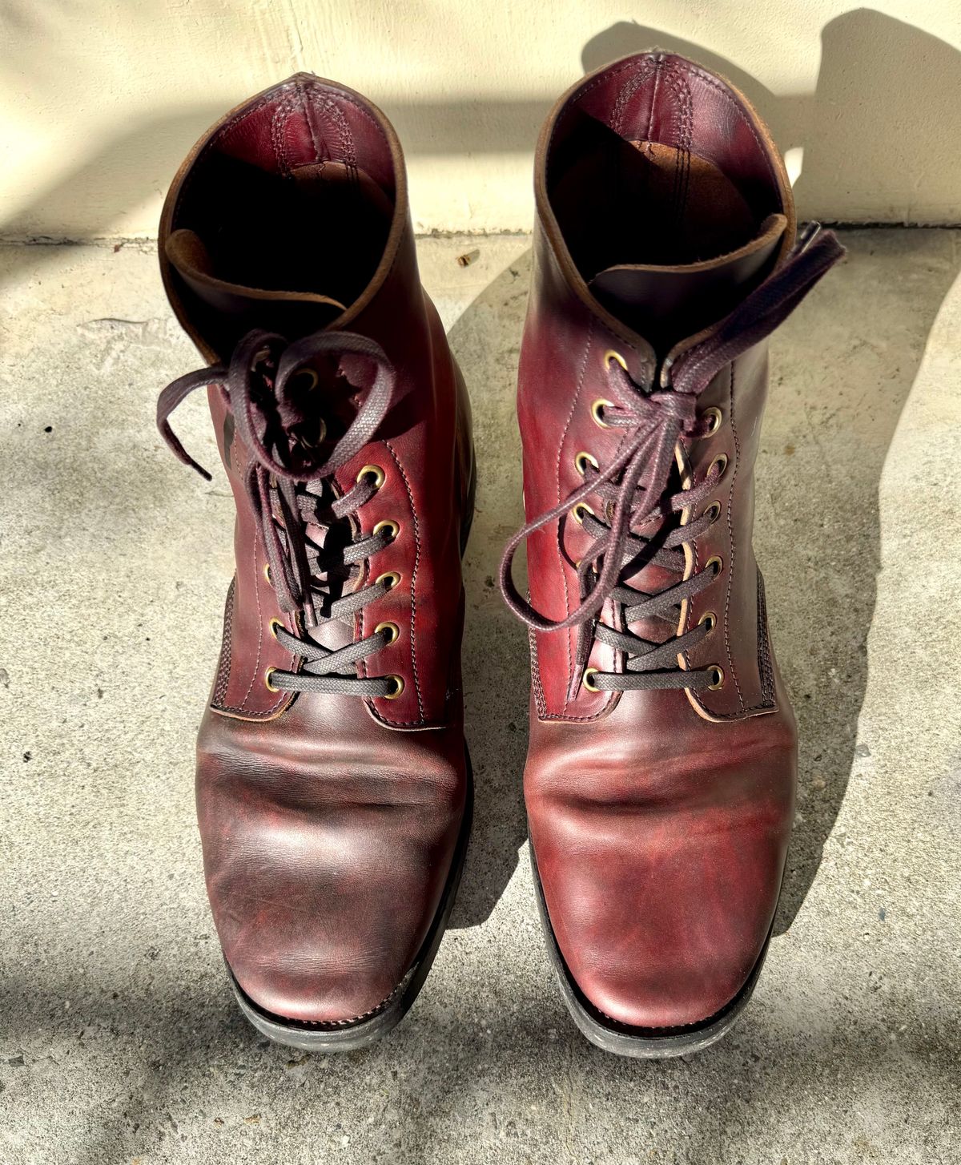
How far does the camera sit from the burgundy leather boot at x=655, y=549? ~48.2 cm
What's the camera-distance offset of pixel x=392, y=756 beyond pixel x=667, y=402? ~7.1 cm
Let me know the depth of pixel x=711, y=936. ~47.9 cm
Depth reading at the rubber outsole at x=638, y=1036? ~47.5 cm
